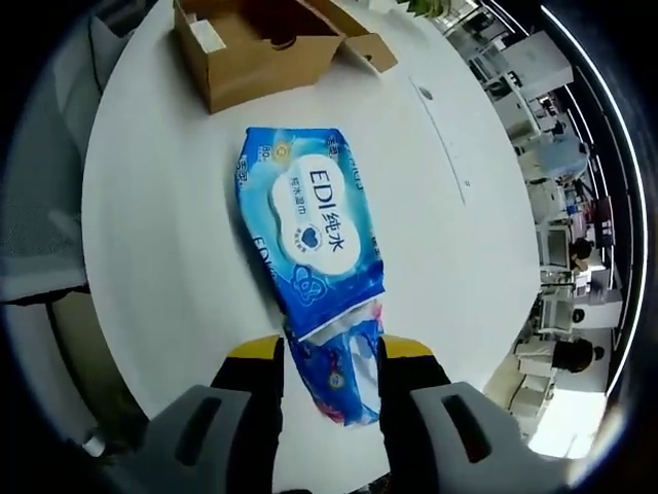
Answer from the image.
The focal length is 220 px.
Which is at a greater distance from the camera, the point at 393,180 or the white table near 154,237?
That would be the point at 393,180.
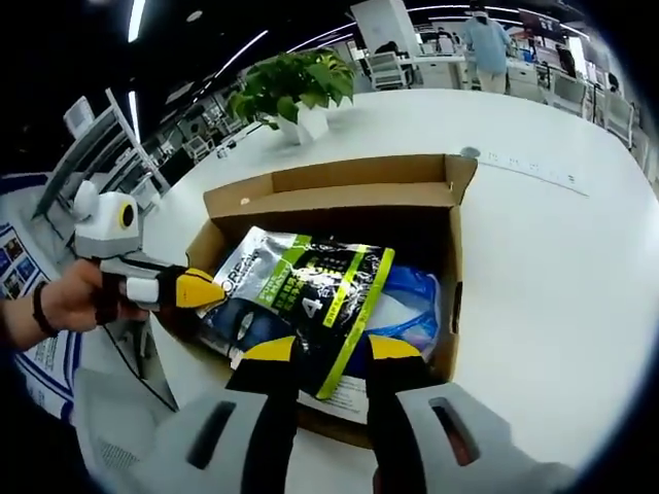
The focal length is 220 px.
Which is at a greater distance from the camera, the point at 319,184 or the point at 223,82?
That would be the point at 223,82.
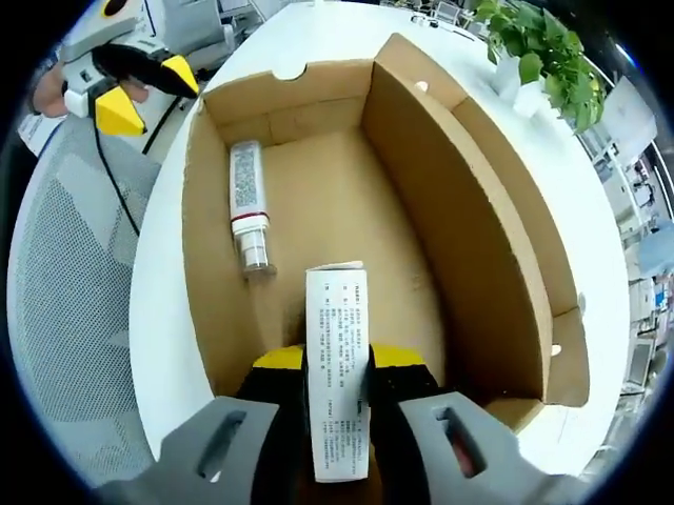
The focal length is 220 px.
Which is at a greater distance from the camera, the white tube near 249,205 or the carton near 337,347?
That would be the white tube.
